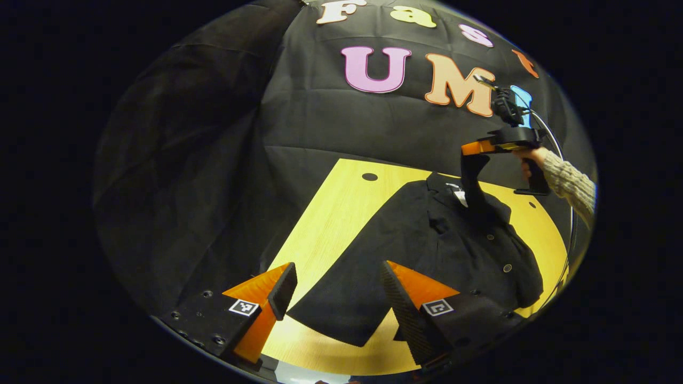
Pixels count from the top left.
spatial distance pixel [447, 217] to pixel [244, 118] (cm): 83.9
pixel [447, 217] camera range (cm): 34.0
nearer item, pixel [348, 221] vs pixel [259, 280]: pixel [259, 280]
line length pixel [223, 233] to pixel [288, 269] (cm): 51.5
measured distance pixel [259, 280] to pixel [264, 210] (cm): 74.7
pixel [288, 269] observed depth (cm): 12.0
